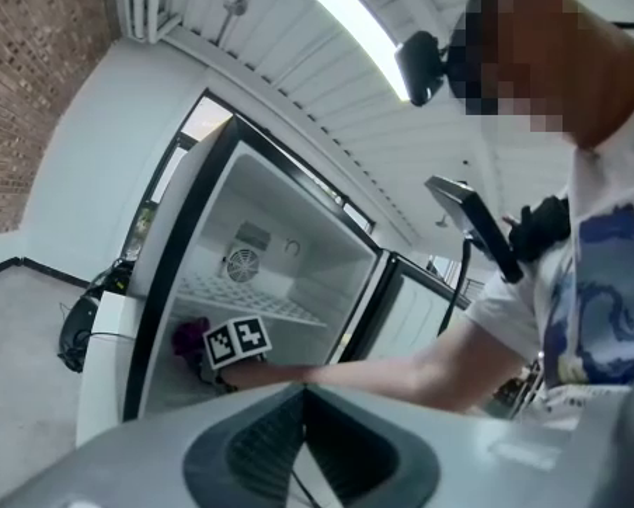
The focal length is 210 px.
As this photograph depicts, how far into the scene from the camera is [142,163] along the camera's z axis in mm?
1693

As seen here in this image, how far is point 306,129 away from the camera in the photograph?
2.44m

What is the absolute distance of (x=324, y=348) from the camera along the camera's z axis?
433mm

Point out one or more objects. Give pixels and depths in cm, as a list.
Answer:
- cloth (188, 338): 34.9 cm

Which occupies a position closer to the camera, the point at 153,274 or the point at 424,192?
the point at 153,274

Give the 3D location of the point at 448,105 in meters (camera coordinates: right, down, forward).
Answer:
(1.073, -1.234, 1.444)

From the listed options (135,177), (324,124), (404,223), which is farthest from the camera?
(404,223)

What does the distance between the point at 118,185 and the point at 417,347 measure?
265.2 cm

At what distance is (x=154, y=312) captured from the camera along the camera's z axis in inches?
7.03

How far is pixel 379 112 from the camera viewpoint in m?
1.91

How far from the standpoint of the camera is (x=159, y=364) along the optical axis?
339 millimetres

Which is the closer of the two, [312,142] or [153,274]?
[153,274]

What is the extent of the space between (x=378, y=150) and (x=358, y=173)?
1.916ft

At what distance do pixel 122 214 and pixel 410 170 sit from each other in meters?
3.32

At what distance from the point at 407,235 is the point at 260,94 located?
3.42 m

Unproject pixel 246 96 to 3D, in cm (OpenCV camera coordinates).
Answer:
(-76.2, -181.6, 208.1)

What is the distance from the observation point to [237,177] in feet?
0.96

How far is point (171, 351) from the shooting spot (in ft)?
1.22
